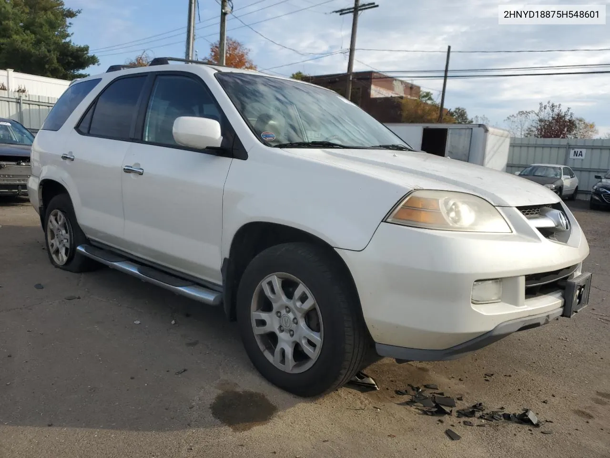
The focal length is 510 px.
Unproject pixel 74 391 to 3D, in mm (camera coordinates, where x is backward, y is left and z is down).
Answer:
(-2836, 1292, 908)

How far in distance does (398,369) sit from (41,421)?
2.10 meters

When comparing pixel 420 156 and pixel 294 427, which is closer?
pixel 294 427

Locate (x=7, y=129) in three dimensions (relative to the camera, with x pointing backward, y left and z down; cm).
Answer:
(-1000, 586, -196)

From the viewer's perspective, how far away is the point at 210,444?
2412mm

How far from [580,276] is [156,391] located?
250cm

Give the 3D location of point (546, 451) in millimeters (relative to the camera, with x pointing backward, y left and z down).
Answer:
(-2494, -1188, 1094)

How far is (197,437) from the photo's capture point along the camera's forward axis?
2.46 meters

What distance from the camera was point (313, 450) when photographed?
7.90ft

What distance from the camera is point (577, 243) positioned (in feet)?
9.70

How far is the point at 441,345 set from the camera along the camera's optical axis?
2430mm

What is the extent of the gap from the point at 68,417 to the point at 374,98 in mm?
45810

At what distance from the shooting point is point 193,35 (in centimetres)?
1889

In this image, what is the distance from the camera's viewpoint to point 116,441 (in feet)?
7.91

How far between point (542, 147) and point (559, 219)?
22.6 metres

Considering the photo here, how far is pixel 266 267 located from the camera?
284cm

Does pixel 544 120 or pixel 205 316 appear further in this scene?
pixel 544 120

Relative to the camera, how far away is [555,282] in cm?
278

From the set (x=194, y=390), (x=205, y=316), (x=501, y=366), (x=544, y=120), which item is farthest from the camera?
(x=544, y=120)

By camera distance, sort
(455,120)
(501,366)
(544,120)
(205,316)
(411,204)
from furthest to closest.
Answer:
(455,120)
(544,120)
(205,316)
(501,366)
(411,204)

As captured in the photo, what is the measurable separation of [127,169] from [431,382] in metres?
2.60

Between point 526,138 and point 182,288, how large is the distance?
2388 cm

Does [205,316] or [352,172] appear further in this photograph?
[205,316]
